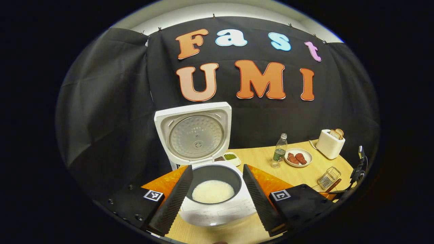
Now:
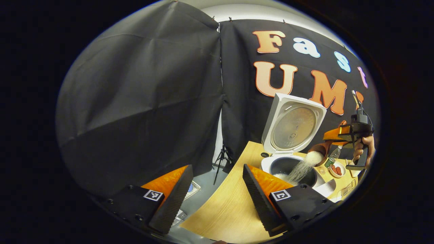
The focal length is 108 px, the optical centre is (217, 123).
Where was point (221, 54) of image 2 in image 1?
[147, 70]
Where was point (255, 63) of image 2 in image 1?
[177, 71]
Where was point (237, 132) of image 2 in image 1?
hidden
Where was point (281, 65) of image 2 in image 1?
[201, 66]
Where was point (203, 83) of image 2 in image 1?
[130, 106]
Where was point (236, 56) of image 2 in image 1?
[160, 68]
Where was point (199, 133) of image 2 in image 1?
[142, 153]
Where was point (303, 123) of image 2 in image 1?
[203, 130]
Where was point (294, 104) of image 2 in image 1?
[176, 117]
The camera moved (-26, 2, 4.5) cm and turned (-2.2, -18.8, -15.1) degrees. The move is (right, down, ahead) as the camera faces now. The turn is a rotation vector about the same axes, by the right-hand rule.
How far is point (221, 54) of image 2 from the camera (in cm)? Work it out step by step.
Same point in image 1: (147, 70)
Lens distortion: too large to triangulate
Depth by eye: about 82.7 cm
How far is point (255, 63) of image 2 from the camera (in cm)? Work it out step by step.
Same point in image 1: (177, 71)
Lens distortion: too large to triangulate
Depth by eye: about 75.7 cm
